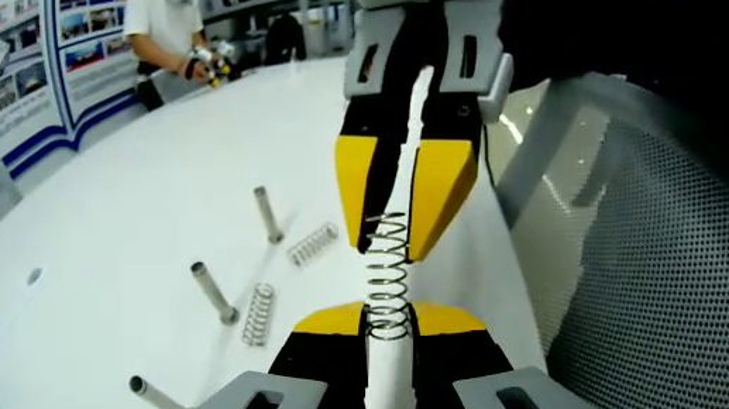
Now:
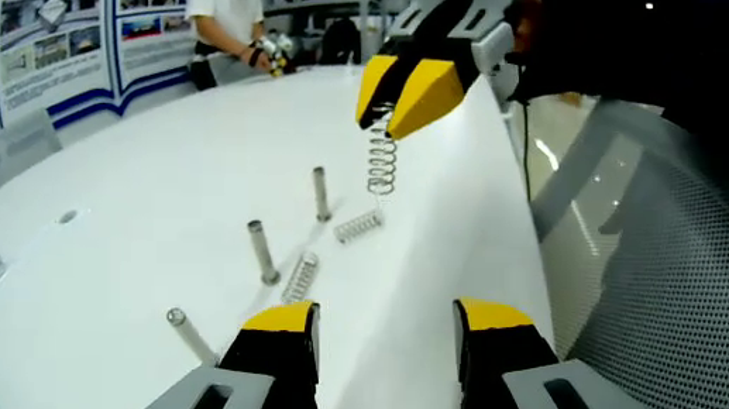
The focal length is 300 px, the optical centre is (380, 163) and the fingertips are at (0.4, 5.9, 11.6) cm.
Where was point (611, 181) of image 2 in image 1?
[580, 148]
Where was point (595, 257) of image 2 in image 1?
[573, 235]
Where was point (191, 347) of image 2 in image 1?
[159, 408]
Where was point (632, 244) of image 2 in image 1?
[611, 219]
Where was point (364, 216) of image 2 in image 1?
[316, 232]
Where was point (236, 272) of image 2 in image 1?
[194, 317]
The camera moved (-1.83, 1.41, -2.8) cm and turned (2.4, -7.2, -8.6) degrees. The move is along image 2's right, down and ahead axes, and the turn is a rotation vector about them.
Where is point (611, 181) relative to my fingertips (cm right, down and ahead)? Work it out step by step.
Same point in image 1: (580, 148)
Lens distortion: too large to triangulate
Depth ≈ 22.6 cm
Right of the camera ≈ 22.3 cm
Down from the camera ≈ 1.7 cm
From the fingertips = (right, down, depth) − fingertips = (22.3, 1.7, 22.6) − (0.4, 5.9, 11.6) = (21.9, -4.2, 11.0) cm
Between the fingers? no
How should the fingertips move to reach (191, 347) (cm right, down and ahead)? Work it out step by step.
Same point in image 1: (159, 408)
Lens distortion: too large to triangulate
Depth ≈ 12.6 cm
Right of the camera ≈ -11.2 cm
Down from the camera ≈ 10.9 cm
From the fingertips = (right, down, depth) − fingertips = (-11.2, 10.9, 12.6) − (0.4, 5.9, 11.6) = (-11.6, 5.0, 1.0) cm
Between the fingers? no
